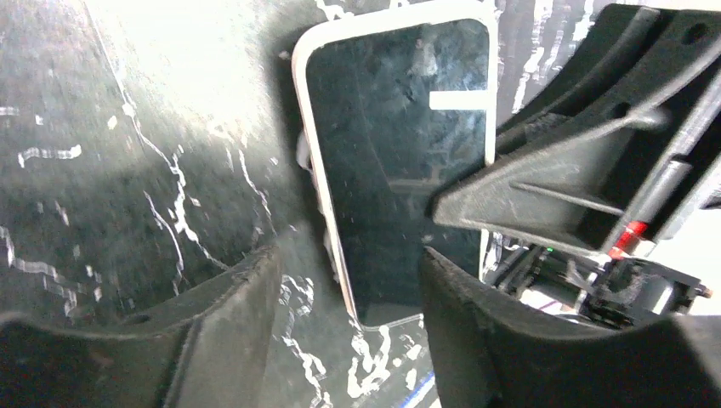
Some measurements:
the glossy black phone seen at <400, 153> sideways distance from gripper:
0.02 metres right.
the glossy black phone seen at <400, 153> approach depth from the fingertips:
0.03 metres.
